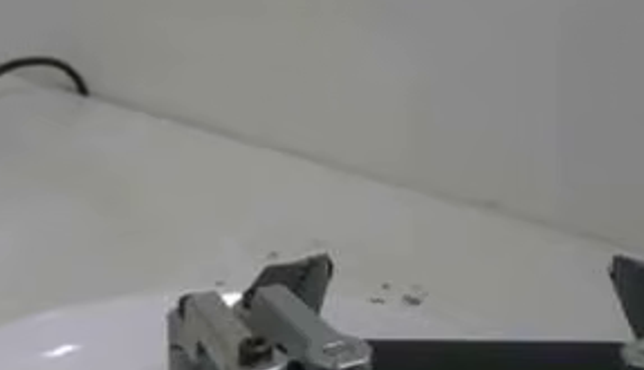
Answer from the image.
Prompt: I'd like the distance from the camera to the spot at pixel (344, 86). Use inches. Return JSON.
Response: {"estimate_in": 22.0}

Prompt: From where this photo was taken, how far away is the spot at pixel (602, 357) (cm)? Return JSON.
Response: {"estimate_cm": 16.0}

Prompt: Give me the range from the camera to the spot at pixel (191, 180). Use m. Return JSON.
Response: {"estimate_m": 0.525}

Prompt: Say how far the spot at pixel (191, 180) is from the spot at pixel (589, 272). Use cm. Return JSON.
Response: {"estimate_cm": 27.3}

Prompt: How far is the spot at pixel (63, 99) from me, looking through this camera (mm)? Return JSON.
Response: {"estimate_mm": 639}

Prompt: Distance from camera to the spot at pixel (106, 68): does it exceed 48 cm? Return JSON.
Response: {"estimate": true}

